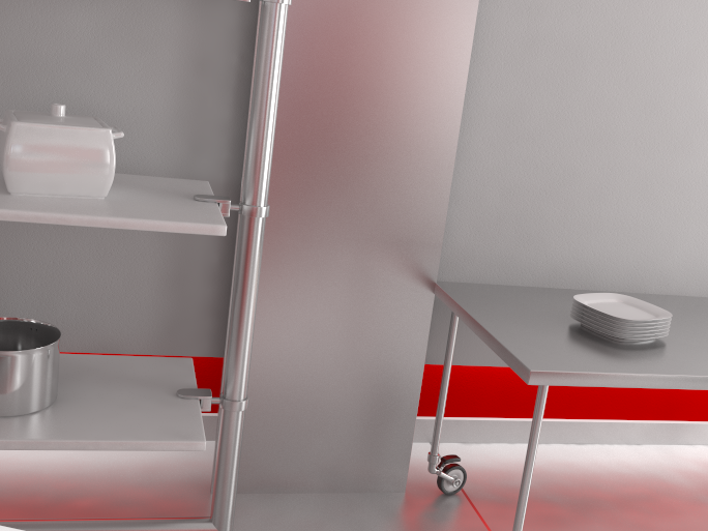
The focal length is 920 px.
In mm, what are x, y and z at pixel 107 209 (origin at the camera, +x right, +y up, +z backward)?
(-534, 121, -2001)

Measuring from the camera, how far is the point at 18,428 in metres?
2.08

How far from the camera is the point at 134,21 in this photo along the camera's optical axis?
239 centimetres

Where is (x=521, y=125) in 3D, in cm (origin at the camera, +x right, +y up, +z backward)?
(50, 42, -270)

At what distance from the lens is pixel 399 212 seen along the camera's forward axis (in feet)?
8.59

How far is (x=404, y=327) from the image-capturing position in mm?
2719

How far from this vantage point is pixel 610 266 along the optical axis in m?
2.90

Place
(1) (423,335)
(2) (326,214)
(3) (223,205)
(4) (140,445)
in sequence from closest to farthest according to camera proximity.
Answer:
1. (4) (140,445)
2. (3) (223,205)
3. (2) (326,214)
4. (1) (423,335)

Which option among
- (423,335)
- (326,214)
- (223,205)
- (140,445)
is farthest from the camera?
(423,335)

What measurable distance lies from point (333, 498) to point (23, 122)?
56.7 inches

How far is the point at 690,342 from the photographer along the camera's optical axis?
243cm

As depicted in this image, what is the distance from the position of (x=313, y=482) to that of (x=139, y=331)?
695 mm

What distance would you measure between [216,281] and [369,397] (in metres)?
0.57

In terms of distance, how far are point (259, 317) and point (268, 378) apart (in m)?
0.19

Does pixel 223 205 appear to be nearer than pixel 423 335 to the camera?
Yes

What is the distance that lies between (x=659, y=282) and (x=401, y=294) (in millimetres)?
898

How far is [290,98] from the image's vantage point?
8.08ft

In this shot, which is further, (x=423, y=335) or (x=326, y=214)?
(x=423, y=335)

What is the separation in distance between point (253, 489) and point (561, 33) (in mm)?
1621

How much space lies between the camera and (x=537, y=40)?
2.65 metres

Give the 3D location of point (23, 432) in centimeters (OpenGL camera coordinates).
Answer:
(-73, -37, -206)

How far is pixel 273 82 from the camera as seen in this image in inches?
85.5

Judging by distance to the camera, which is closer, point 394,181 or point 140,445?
point 140,445
